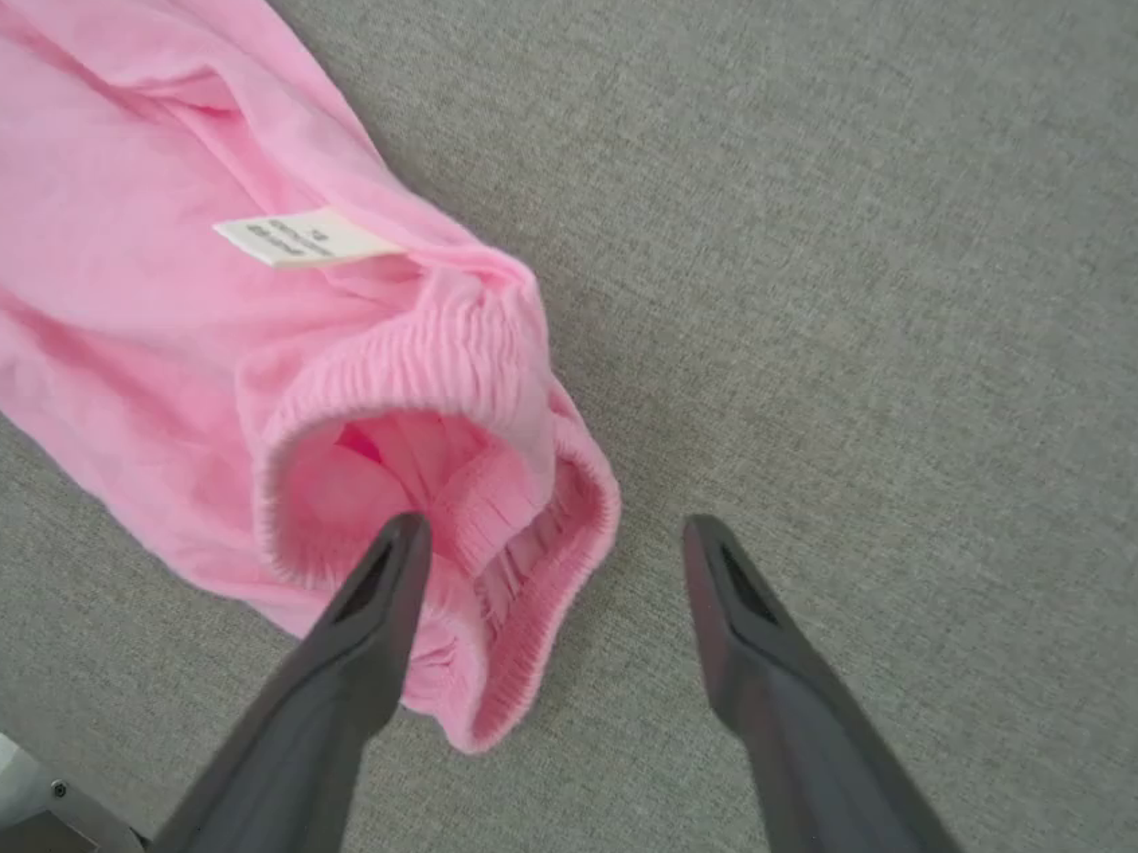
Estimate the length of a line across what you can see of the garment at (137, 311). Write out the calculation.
Physical size ~ 12.8 cm
Edge pixels: (33, 437), (328, 84)
Apparent size = sqrt((328 - 33)**2 + (437 - 84)**2) = 460 px
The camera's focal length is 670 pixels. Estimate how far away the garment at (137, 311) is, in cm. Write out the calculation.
Distance = focal length * physical size / apparent size = 670 * 12.8 / 460 = 18.6 cm
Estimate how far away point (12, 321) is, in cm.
17.4
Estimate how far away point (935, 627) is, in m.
0.18
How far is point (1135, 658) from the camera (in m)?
0.17
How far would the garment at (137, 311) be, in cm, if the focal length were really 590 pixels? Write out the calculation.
Distance = focal length * physical size / apparent size = 590 * 12.8 / 460 = 16.4 cm
